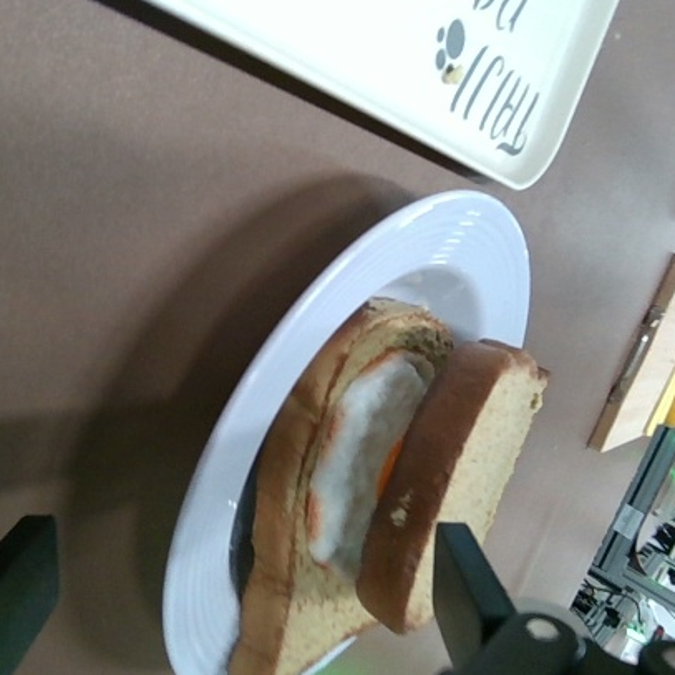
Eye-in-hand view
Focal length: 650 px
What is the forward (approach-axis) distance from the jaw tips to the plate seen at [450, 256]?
About 8.1 cm, forward only.
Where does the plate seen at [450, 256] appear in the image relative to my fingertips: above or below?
In the image, the plate seen at [450, 256] is above the fingertips.
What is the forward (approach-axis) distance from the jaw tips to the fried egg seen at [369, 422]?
About 6.6 cm, forward only.
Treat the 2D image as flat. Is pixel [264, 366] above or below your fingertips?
Pixel [264, 366] appears above the fingertips in the 2D image.
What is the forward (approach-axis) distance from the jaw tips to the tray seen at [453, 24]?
About 8.4 cm, forward only.
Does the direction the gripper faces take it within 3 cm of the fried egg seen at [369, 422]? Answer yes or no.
no
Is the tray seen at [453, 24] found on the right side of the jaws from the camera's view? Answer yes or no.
yes
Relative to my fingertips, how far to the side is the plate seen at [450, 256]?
It's 7.1 cm to the right.
